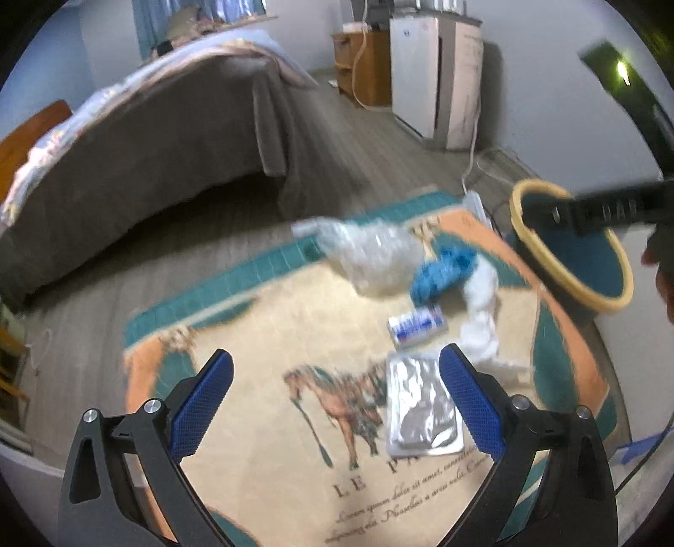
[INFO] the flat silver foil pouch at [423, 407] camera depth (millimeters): 191
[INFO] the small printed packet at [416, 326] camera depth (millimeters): 234
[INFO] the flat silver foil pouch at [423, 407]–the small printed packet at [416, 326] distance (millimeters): 77
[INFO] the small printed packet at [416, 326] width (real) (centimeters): 3.2
